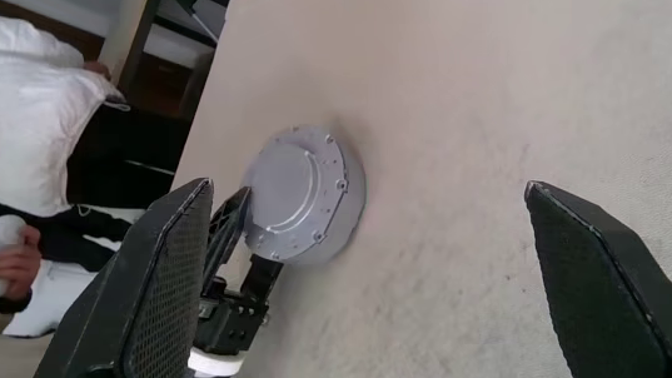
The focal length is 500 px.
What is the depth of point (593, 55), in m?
0.20
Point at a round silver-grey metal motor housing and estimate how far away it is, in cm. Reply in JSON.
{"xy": [307, 180], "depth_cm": 29.0}
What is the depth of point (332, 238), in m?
0.28
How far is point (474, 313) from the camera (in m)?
0.21
